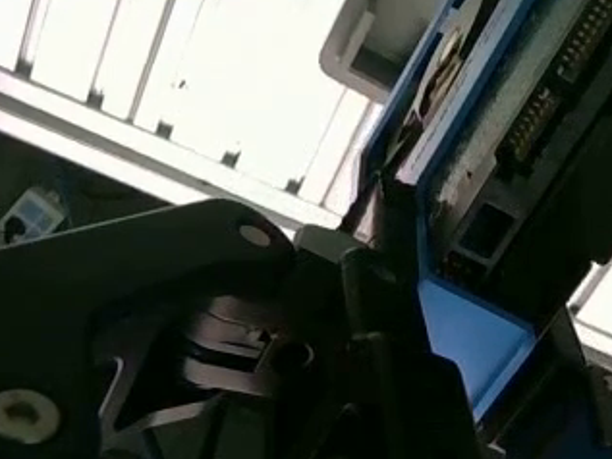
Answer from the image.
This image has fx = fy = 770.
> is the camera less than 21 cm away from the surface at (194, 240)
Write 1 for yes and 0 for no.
1
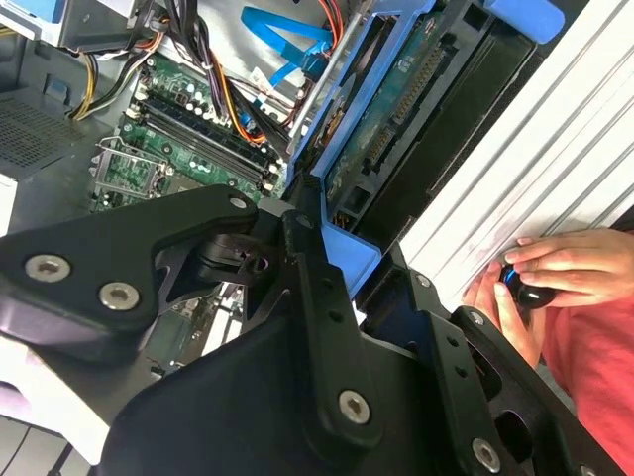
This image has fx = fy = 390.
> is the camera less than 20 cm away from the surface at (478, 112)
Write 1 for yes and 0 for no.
1
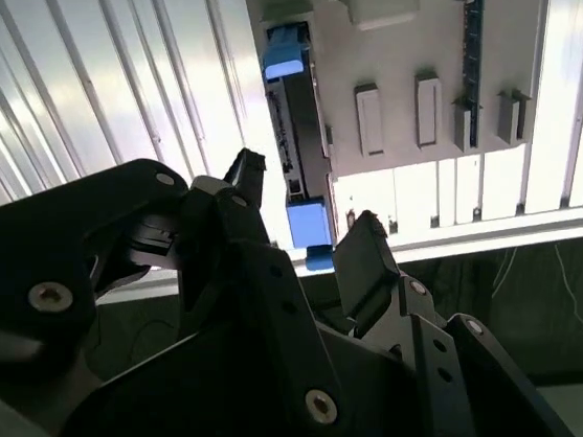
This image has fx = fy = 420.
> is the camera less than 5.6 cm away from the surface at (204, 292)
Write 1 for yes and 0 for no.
0
